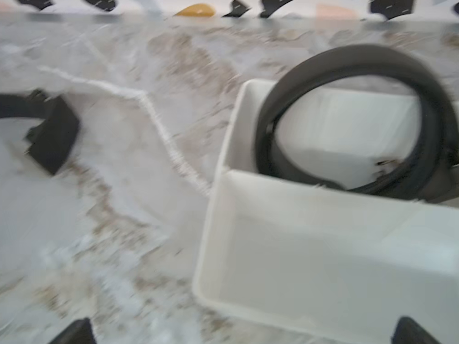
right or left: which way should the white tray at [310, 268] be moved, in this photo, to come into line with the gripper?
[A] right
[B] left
B
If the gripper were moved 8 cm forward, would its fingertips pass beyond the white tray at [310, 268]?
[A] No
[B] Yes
A
